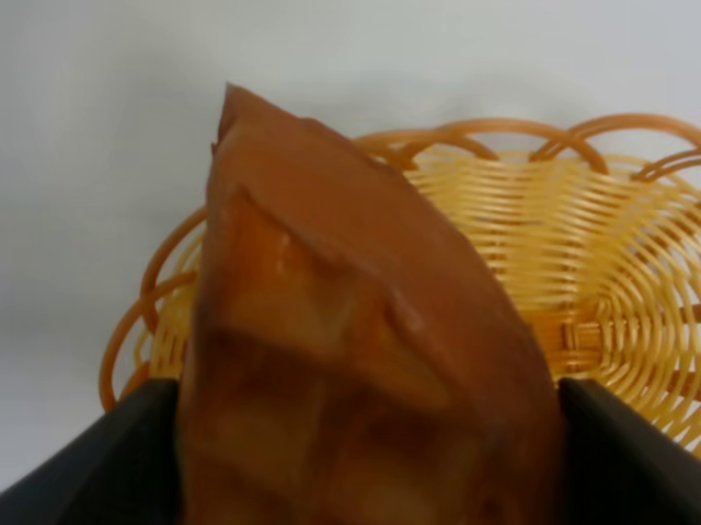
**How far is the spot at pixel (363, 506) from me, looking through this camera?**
106 millimetres.

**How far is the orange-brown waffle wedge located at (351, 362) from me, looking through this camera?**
105 millimetres.

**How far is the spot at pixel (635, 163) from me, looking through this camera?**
172 millimetres.

